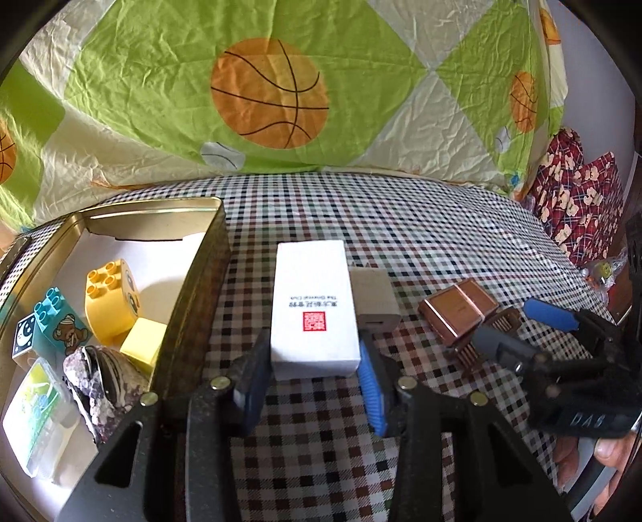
farther from camera: the tin near [192, 277] or the spot at pixel [452, 229]?
(1) the tin near [192, 277]
(2) the spot at pixel [452, 229]
Answer:
(2) the spot at pixel [452, 229]
How far off is the white box near [313, 309] from whoever took this picture?
(1) 7 cm
(2) 12 cm
Answer:
(2) 12 cm
What distance is the spot at pixel [166, 151] from the camera at?
(1) 9 cm
(2) 15 cm
(3) 47 cm
(4) 27 cm
Answer:
(4) 27 cm
I want to know how far the spot at pixel [387, 325] is from the camera.
(1) 8 cm
(2) 16 cm
(3) 2 cm
(4) 4 cm
Answer:
(2) 16 cm
What distance is the spot at pixel [139, 333] from the camera at?
(1) 11 cm
(2) 7 cm
Answer:
(1) 11 cm
Does the spot at pixel [450, 183] sit beyond the 20 cm mark from the camera?
(1) Yes
(2) No
Answer:
(1) Yes
Depth reading at the spot at pixel [198, 210]?
(1) 9 cm
(2) 19 cm
Answer:
(2) 19 cm
